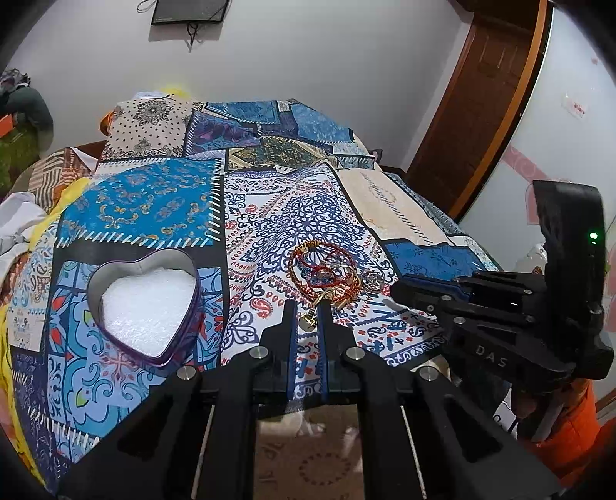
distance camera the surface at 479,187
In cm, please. 100.6 cm
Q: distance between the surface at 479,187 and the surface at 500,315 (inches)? 50.0 in
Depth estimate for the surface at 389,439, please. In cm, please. 4.0 cm
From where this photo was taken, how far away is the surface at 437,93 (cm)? 158.0 cm
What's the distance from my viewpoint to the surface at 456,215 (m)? 1.153 m
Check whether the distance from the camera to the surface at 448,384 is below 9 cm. yes
